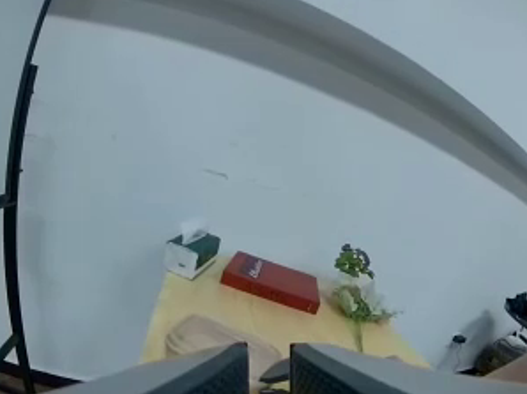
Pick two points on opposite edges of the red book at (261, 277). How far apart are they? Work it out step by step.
True size ≈ 24.5 cm
Endpoints: (227, 266), (319, 297)
Apparent size = √((319 − 227)² + (297 − 266)²) = 97 px
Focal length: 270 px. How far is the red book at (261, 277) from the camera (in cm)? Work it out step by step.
Depth = focal length × true size / apparent size = 270 × 24.5 / 97 = 68.2 cm
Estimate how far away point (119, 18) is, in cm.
58.6
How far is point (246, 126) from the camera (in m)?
0.750
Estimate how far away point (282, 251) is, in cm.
87.8
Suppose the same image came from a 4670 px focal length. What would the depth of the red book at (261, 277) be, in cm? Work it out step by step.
Depth = focal length × true size / apparent size = 4670 × 24.5 / 97 = 1179.5 cm
